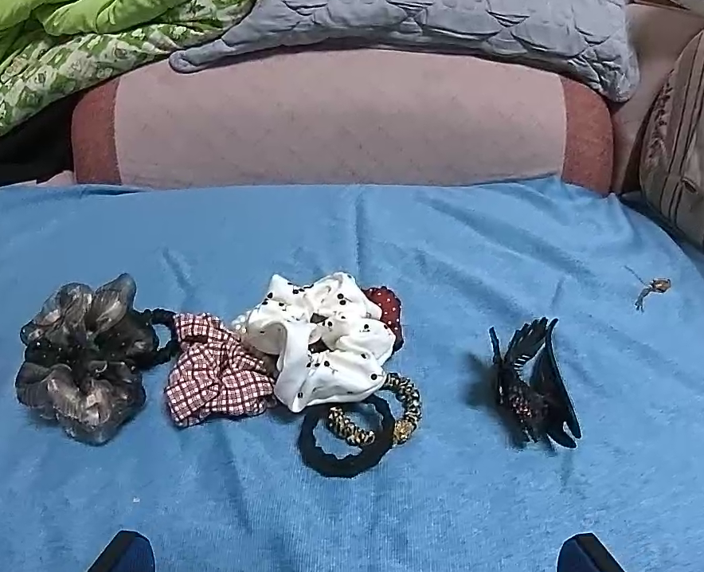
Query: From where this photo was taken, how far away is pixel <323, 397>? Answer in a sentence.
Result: The depth is 10.6 inches.
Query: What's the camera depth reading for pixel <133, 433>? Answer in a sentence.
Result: I'd say 10.4 inches.
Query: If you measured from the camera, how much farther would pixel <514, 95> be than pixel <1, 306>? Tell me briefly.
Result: Something like 9.6 inches.
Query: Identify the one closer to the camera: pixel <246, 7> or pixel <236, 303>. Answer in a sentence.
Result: Pixel <236, 303> is the nearer one.
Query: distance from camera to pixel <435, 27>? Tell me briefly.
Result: 23.4 inches from the camera.
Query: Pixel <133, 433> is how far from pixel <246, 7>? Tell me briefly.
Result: Close to 22.6 inches.
